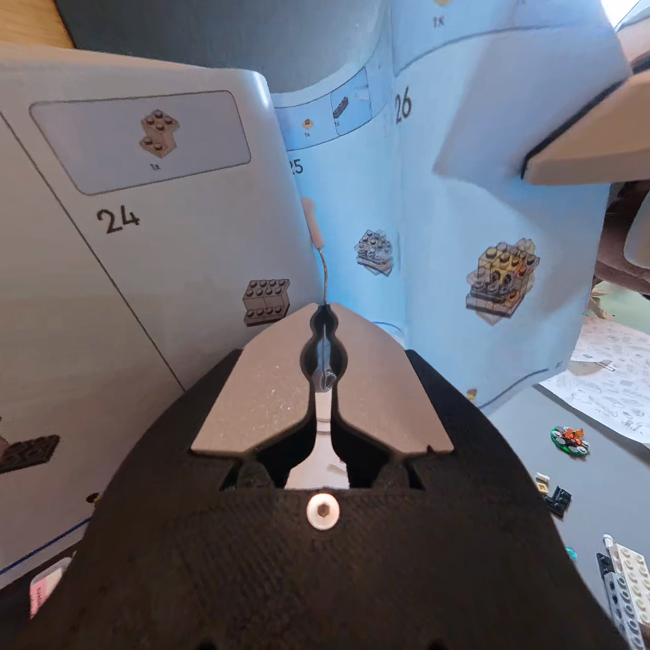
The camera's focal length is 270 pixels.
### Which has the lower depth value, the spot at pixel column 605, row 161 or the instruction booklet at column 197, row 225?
the spot at pixel column 605, row 161

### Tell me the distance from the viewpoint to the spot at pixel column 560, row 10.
about 0.055 m

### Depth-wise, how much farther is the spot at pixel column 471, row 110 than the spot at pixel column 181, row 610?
about 0.026 m

